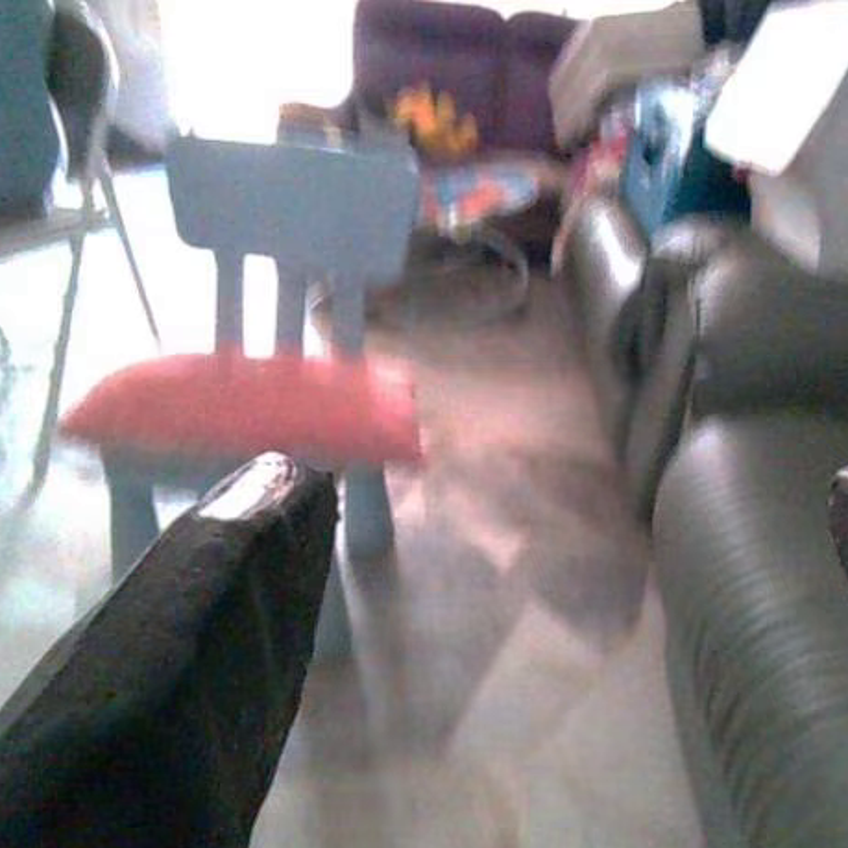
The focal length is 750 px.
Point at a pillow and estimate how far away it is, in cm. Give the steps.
Location: (327, 411)
Edges: (83, 399), (415, 416)
Span in pixels = sqrt((415 - 83)**2 + (416 - 399)**2) = 332 px
Physical span ~ 40.3 cm
Distance from the camera = focal length * physical span / span in pixels = 750 * 40.3 / 332 = 91.0 cm
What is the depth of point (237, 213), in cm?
104.3
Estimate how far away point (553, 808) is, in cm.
88.7
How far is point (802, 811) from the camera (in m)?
0.505
